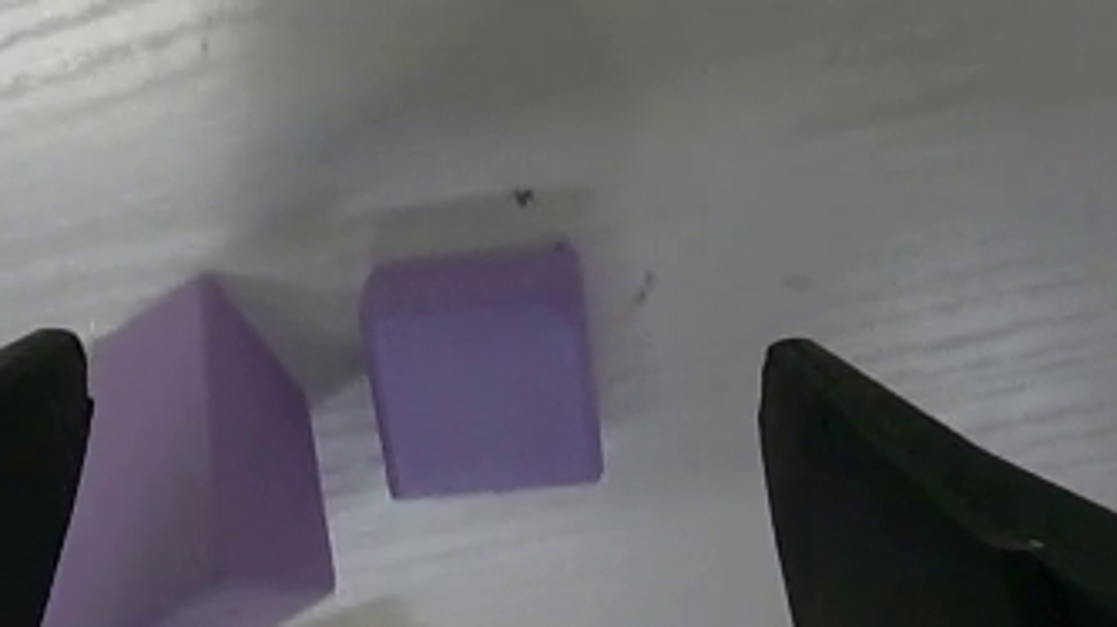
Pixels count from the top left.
Input: Which way would you flick the larger lilac block at pixel 182,491, right or left from the camera's view, to shrink its gap to the small lilac cube at pixel 484,373?
Output: right
Input: Which piece, right or left, would the small lilac cube at pixel 484,373 land in if the picture were sliced top to bottom at a point between the small lilac cube at pixel 484,373 and the larger lilac block at pixel 182,491?
Output: right
